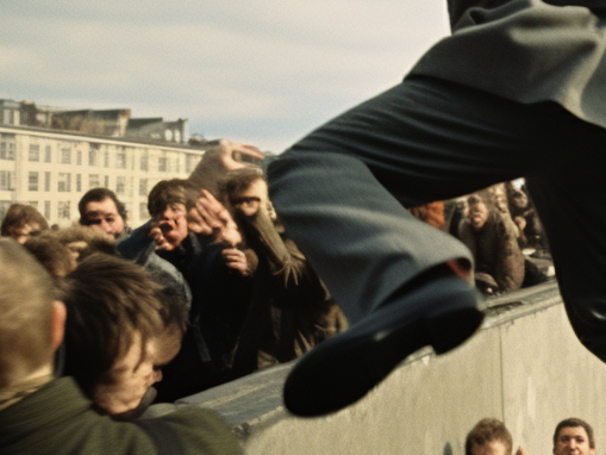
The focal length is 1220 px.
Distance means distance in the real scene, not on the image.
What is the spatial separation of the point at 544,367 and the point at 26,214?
11.0ft

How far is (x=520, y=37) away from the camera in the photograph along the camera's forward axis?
2.04 metres

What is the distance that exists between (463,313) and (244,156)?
5.00 feet

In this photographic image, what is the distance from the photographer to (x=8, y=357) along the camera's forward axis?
1823mm

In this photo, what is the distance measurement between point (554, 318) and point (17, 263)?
6.70 metres

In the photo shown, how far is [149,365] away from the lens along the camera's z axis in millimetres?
2650

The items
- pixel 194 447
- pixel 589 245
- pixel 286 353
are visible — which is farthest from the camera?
pixel 286 353

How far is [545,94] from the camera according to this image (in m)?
2.04

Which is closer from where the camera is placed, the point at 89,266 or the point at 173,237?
the point at 89,266

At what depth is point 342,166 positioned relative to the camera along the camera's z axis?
211 centimetres

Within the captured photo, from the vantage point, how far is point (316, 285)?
5384mm

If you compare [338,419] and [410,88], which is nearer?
[410,88]

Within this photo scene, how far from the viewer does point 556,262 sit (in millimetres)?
2450

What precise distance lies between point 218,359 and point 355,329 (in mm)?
3798

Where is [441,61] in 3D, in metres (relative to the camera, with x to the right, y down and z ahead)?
(0.24, -0.29, 2.11)

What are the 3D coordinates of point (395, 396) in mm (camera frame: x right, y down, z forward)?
(378, 679, 4985)

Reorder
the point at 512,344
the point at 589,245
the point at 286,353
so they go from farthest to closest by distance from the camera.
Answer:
the point at 512,344, the point at 286,353, the point at 589,245

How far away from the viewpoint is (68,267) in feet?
15.9

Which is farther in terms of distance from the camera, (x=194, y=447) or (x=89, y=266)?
(x=89, y=266)

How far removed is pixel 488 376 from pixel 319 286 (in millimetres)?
1549

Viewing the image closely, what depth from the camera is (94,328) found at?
250 centimetres

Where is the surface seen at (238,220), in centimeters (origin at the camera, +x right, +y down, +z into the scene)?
(-26, -3, 535)

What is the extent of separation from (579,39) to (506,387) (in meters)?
4.98
